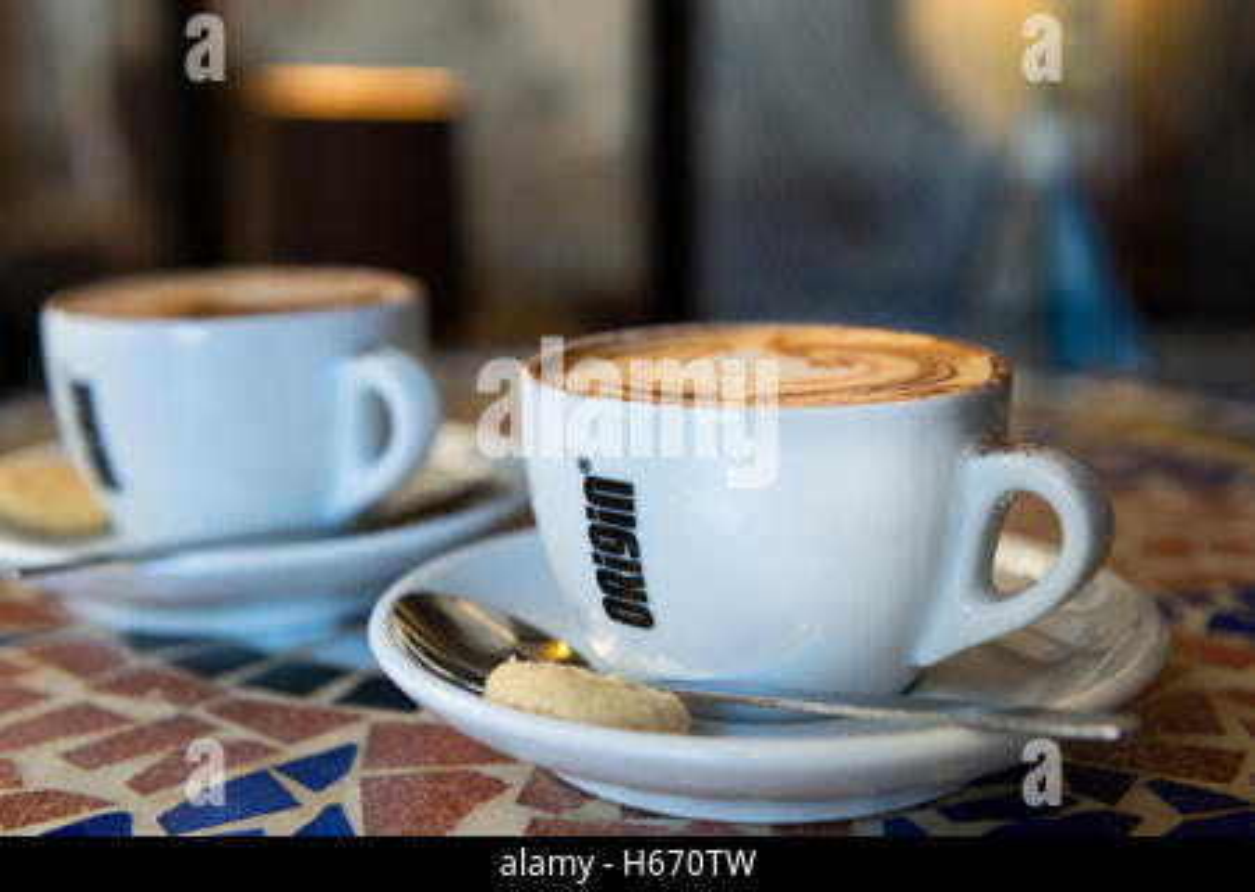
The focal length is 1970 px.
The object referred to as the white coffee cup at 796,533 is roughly 11.7 cm long.
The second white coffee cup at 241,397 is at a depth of 50.7 cm.
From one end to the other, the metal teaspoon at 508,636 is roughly 16.0 cm.
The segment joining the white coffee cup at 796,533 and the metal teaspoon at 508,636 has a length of 7.7 cm.
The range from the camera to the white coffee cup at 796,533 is 39.6 cm.
